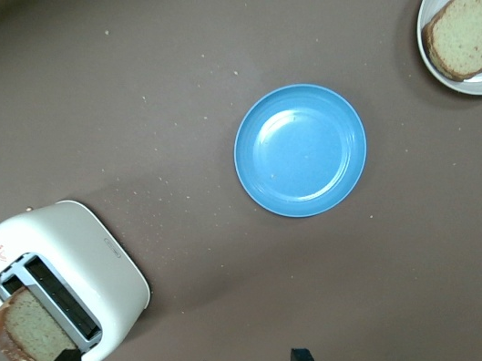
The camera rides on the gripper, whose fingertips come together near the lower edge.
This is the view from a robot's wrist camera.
Ignoring sideways offset, the white toaster near column 54, row 250 is ahead of the fingertips along the tool axis by 11.0in.
Ignoring sideways offset, the slice near column 23, row 328 is ahead of the fingertips along the tool axis by 9.4in.
Ignoring sideways offset, the blue plate near column 301, row 141 is ahead of the fingertips along the tool axis by 15.6in.
In the gripper's camera frame, the direction toward the blue plate near column 301, row 141 is up.
With the gripper as reference, the slice near column 23, row 328 sits to the left.
Measured sideways from the fingers, the position of the blue plate near column 301, row 141 is 5.9in right.
The left-right offset of the white toaster near column 54, row 250 with respect to the end effector is 7.3in left.
